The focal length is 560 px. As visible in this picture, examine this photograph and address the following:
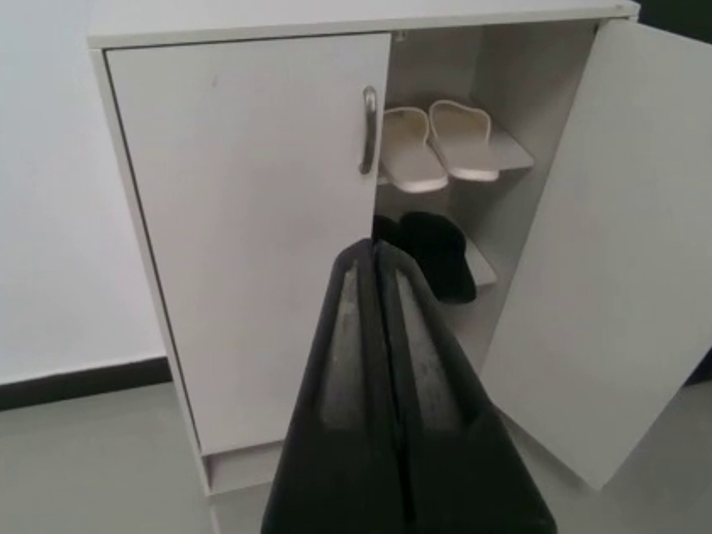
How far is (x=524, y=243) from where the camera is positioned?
2.543 feet

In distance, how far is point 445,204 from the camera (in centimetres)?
98.1

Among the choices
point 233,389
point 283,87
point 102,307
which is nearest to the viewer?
point 283,87

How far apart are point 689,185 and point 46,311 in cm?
90.8

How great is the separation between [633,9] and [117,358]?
3.044 ft

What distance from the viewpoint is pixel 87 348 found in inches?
37.71

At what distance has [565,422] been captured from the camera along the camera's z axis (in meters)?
0.814

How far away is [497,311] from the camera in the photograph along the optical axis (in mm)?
872

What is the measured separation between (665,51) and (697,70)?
3.4 cm

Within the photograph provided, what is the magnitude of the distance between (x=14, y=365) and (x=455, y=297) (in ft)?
2.498

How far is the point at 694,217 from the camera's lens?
1.875 ft

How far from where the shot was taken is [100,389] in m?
1.020

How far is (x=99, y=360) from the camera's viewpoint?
3.222ft

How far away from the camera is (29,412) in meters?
0.987

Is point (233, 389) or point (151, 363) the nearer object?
point (233, 389)

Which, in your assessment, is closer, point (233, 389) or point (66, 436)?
point (233, 389)

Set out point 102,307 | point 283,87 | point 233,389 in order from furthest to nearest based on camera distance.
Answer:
point 102,307, point 233,389, point 283,87

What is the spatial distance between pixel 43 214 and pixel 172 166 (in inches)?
15.81

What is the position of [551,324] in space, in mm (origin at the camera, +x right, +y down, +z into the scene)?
(264, 79, 762)

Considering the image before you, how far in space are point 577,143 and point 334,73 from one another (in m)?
0.305

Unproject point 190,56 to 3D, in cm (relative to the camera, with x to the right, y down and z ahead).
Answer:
(-13.1, -16.6, 43.8)

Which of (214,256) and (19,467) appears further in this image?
(19,467)

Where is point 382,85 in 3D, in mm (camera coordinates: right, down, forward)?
(23, -164, 509)
